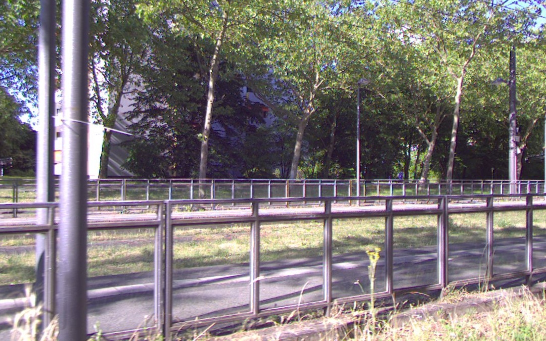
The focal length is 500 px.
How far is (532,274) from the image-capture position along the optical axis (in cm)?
582

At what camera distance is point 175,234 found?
433 inches

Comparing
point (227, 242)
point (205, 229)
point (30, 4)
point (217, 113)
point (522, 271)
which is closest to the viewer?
point (30, 4)

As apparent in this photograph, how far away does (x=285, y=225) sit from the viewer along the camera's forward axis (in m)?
12.4

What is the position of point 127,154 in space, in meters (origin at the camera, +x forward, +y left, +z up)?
(38.35, 11.43, 1.20)

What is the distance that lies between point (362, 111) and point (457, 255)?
40.0 meters

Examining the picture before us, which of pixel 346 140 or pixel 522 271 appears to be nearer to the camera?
pixel 522 271

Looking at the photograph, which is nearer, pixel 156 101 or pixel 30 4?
pixel 30 4

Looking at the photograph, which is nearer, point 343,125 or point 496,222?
point 496,222

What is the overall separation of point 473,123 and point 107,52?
136 feet

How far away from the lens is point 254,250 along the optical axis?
8739 millimetres

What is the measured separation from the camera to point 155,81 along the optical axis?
36.8 m

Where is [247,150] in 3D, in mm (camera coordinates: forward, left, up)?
(42521, 2248, 1607)

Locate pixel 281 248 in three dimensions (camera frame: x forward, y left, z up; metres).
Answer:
(9.00, -0.14, -1.35)

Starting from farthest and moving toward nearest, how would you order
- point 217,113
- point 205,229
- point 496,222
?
point 217,113 > point 496,222 > point 205,229

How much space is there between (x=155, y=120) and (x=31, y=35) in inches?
1863

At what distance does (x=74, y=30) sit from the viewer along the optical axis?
2.21 meters

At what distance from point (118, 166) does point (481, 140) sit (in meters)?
41.1

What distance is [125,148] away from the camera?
47.1 metres

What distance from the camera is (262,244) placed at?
9493 mm

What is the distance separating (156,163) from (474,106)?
26408 mm

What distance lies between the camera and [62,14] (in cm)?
220

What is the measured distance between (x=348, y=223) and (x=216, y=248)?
5221mm
